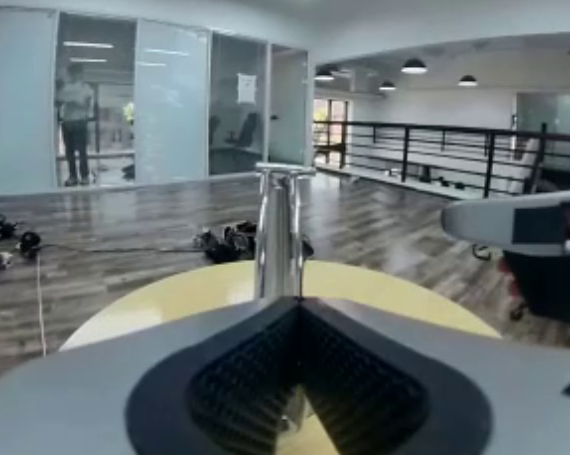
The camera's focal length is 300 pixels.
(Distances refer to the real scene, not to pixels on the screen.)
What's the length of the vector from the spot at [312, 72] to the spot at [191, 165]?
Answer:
approx. 292 centimeters
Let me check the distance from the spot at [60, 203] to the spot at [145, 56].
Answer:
approx. 236 centimeters
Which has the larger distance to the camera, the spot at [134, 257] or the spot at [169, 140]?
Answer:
the spot at [169, 140]
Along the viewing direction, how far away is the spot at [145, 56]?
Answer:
approx. 365 centimeters
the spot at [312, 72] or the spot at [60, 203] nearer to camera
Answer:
the spot at [60, 203]
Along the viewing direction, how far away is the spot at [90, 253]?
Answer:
approx. 213 centimeters
